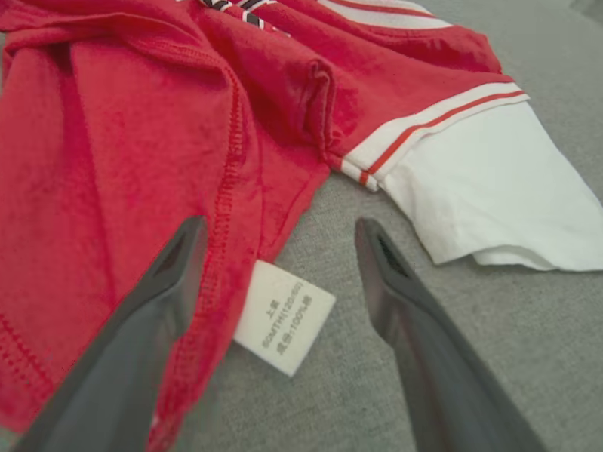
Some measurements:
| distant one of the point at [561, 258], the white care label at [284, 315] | the point at [561, 258] |
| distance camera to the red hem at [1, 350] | 9.5 cm |
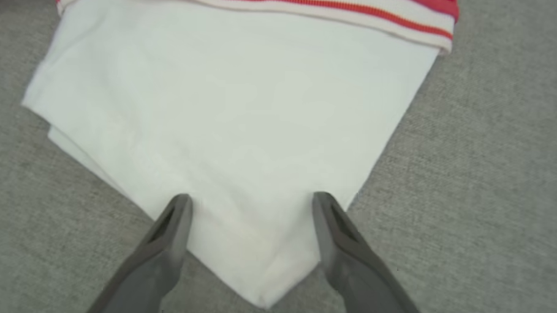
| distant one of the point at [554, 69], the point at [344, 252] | the point at [554, 69] |
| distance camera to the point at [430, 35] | 13.1 cm |
